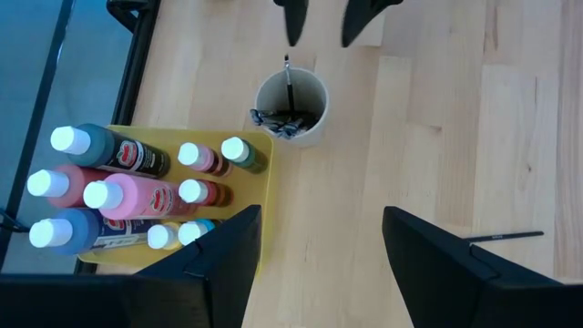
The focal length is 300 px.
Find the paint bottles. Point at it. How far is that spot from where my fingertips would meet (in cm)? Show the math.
Where the fingertips would meet: pixel (321, 218), depth: about 11.0 cm
Paint bottles: pixel (137, 197), depth: about 31.0 cm
Forward = object depth - fingertip depth = 31.0 - 11.0 = 20.0 cm
Right of the fingertips: about -17.6 cm
Down from the fingertips: about 1.3 cm
Straight-line distance = sqrt(forward^2 + right^2 + down^2) = sqrt(20.0^2 + (-17.6)^2 + 1.3^2) = 26.7 cm
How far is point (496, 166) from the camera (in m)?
0.387
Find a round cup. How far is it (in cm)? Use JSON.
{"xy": [291, 107], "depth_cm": 37.4}
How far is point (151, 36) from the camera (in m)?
0.505
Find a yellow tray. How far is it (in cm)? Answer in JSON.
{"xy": [246, 193], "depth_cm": 43.2}
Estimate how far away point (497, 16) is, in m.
0.421
